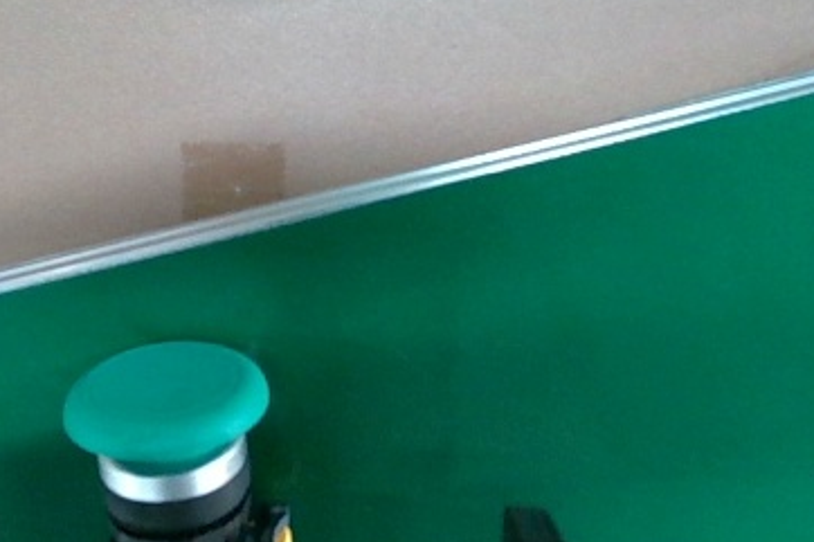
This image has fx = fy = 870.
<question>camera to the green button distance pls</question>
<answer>~16.6 cm</answer>
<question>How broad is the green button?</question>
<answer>~3.8 cm</answer>
